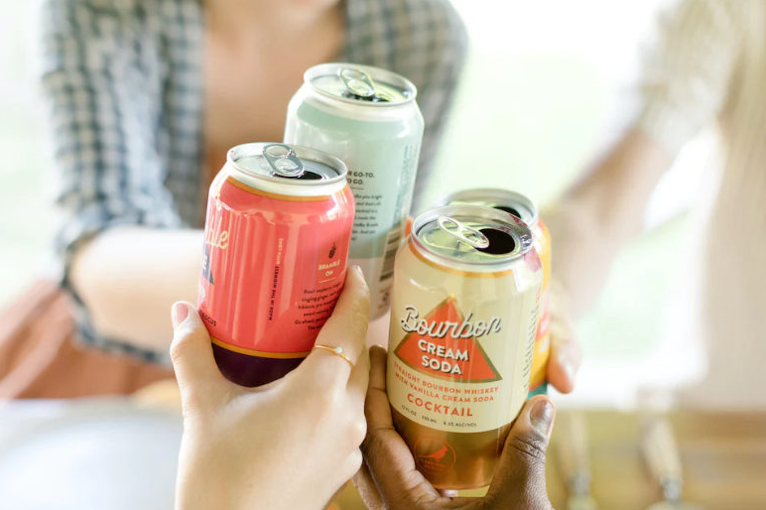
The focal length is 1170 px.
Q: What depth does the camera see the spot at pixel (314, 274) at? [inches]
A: 20.2 in
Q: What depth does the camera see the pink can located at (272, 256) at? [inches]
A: 19.7 in
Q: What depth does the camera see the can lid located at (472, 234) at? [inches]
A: 20.7 in
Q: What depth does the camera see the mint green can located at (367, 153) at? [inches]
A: 21.4 in
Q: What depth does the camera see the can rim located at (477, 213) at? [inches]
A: 21.4 in
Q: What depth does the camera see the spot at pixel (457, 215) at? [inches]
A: 21.5 in
